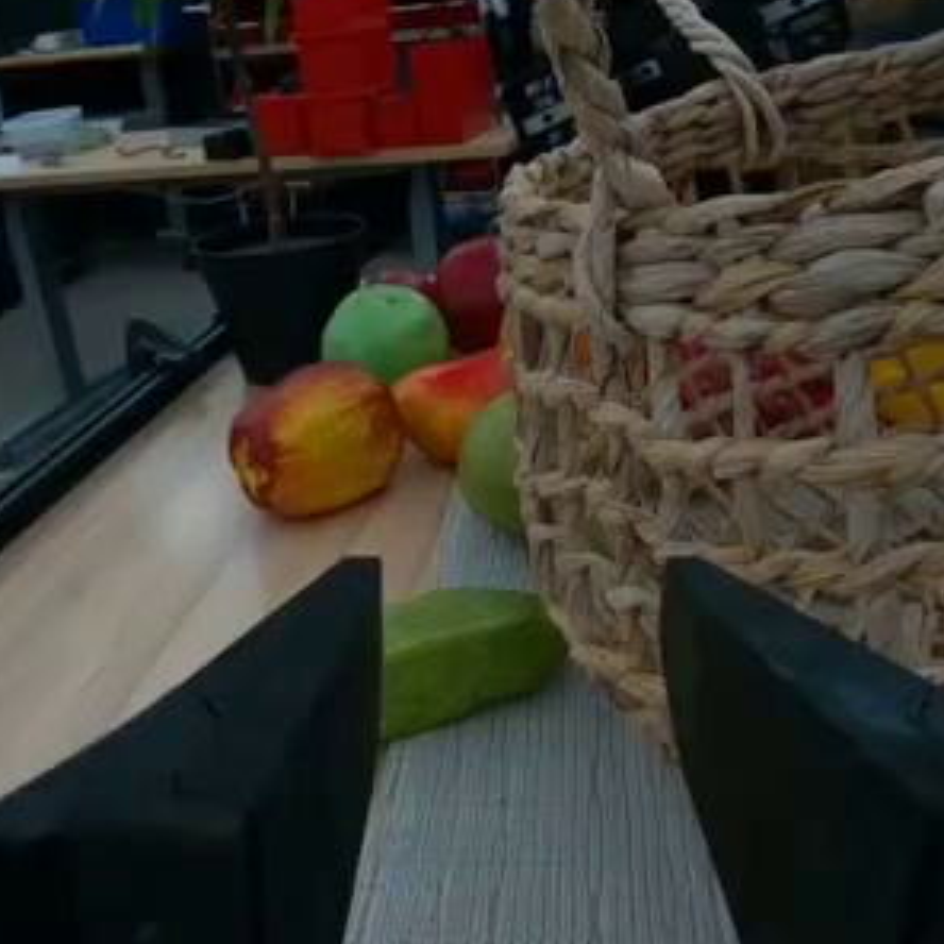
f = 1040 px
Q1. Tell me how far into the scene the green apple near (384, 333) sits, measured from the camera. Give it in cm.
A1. 62.7 cm

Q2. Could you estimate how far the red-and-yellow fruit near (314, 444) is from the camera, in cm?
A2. 51.5 cm

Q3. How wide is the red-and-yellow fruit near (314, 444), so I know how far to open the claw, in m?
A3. 0.087 m

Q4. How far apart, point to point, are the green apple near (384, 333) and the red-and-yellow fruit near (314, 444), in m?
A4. 0.133 m

